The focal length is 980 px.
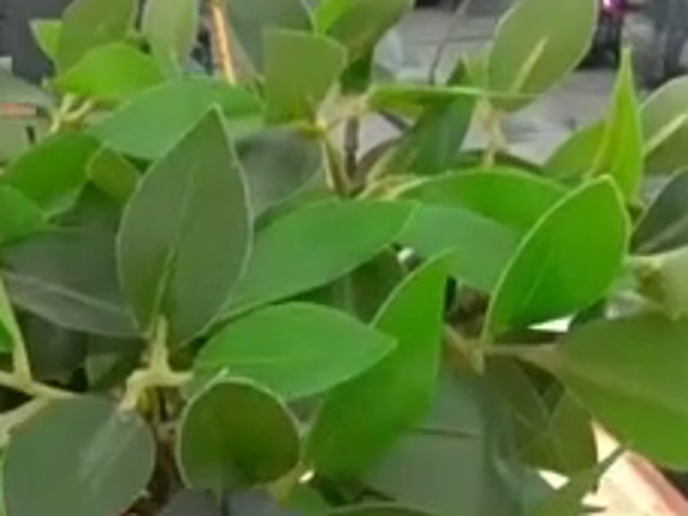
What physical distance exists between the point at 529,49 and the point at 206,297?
11.3cm

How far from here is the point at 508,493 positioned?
168 mm

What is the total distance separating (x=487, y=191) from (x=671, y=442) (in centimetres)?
5.2

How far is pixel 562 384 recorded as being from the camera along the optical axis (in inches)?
7.03

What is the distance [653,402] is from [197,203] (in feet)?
0.269

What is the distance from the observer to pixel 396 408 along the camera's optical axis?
0.138 meters

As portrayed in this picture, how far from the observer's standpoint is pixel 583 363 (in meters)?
0.174

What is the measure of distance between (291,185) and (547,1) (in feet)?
0.264

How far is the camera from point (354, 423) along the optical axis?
137 millimetres

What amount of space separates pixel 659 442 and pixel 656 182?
57mm

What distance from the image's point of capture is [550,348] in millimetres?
174

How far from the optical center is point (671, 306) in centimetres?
16.6

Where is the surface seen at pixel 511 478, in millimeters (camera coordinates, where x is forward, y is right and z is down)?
(170, 27, 37)

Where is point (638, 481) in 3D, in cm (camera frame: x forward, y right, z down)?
(77.2, 21.2, 16.7)

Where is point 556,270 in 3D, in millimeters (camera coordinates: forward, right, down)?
(155, 30, 2)

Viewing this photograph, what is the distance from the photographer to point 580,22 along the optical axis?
227 millimetres

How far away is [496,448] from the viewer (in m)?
0.165
